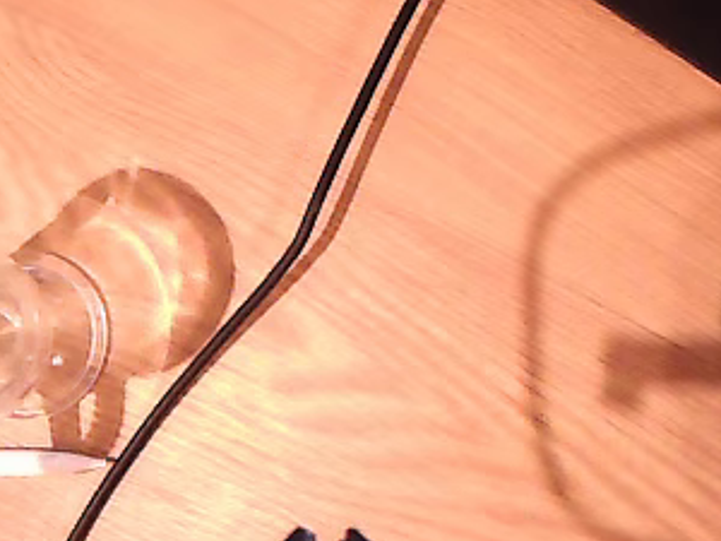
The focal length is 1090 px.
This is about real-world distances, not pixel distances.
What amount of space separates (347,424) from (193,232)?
0.079m

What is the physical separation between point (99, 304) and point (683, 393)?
0.183m

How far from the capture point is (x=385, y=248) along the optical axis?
13.34 inches

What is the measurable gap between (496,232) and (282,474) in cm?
10.0

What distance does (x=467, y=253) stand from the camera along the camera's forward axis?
13.20 inches

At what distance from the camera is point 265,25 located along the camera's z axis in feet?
1.144

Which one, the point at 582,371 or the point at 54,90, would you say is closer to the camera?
the point at 582,371

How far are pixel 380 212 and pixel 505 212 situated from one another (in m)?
0.038

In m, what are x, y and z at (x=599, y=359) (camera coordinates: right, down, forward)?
(0.071, 0.027, 0.328)

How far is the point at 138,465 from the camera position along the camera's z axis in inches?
13.61

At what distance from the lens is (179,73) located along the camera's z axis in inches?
13.85

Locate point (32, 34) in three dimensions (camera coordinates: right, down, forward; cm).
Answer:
(-10.8, -7.7, 35.9)

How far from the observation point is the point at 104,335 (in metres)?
0.350

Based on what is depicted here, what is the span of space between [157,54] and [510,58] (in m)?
0.112

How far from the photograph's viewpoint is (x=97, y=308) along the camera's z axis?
351 millimetres

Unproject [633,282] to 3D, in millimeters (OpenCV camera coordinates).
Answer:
(80, 4, 328)

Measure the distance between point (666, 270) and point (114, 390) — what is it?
0.575 feet

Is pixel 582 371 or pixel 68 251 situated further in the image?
pixel 68 251

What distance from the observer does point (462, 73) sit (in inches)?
13.35

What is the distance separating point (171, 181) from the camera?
1.148 ft
